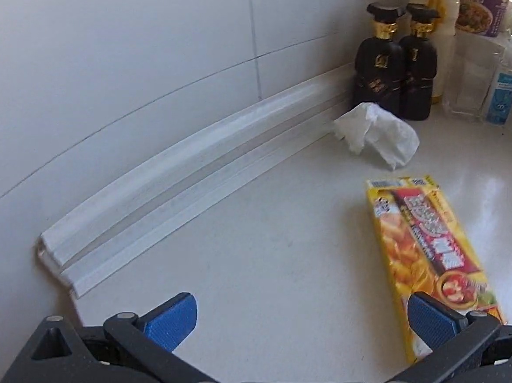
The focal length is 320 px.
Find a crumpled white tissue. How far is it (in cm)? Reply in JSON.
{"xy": [377, 132], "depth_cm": 32.4}
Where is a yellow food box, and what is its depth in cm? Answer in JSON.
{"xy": [432, 255], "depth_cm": 23.2}
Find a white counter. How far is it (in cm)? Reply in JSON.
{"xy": [270, 237], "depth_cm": 27.7}
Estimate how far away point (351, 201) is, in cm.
30.4
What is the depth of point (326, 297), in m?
0.238
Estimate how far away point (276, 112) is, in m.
0.324
